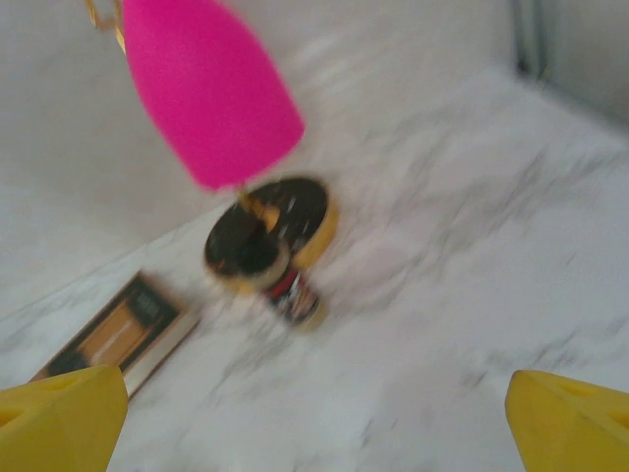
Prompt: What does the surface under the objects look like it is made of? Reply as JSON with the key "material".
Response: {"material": "marble or marble-patterned material"}

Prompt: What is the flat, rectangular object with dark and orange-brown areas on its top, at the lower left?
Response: A box

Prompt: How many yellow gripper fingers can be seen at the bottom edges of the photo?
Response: Two

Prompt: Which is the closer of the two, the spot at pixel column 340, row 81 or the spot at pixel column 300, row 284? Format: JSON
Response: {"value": "spot at pixel column 300, row 284"}

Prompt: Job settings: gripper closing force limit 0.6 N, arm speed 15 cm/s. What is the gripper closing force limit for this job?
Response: The gripper closing force limit is 0.6 N.

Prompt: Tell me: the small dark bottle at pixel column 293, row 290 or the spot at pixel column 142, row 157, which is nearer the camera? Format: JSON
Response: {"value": "small dark bottle at pixel column 293, row 290"}

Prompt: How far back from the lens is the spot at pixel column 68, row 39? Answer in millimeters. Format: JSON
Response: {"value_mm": 367}

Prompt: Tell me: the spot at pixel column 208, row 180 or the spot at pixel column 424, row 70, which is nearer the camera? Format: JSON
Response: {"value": "spot at pixel column 208, row 180"}

